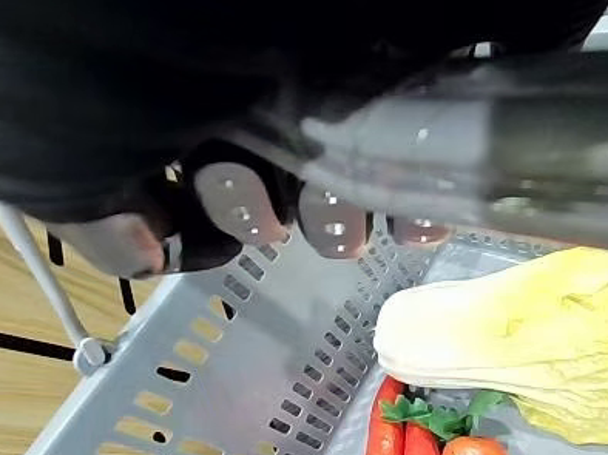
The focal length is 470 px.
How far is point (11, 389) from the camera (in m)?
0.439
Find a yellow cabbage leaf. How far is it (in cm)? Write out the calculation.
Pixel: (547, 344)
Opposite edges: (524, 262), (524, 418)
Size in the image = 418 − 262 = 156 px
True size ≈ 8.8 cm
Depth = focal length × true size ÷ size in the image = 470 × 8.8 ÷ 156 = 26.5 cm
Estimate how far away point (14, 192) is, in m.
0.067
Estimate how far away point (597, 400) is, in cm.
24.9
